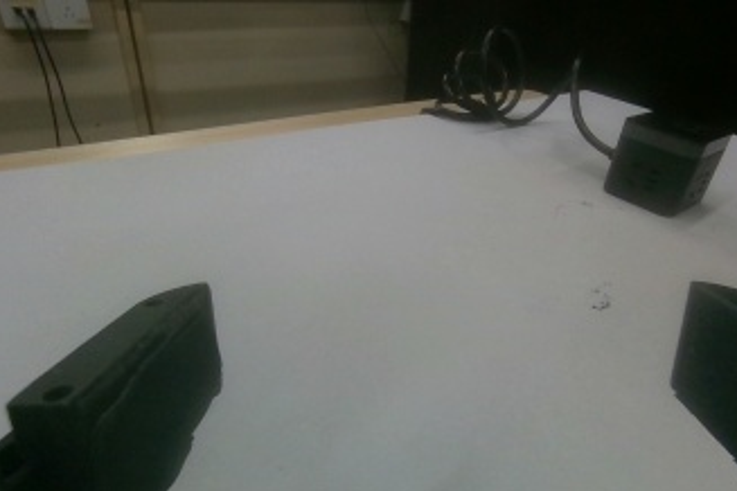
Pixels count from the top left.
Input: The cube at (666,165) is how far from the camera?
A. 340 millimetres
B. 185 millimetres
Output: A.
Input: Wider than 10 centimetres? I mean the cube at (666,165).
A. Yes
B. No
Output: B.
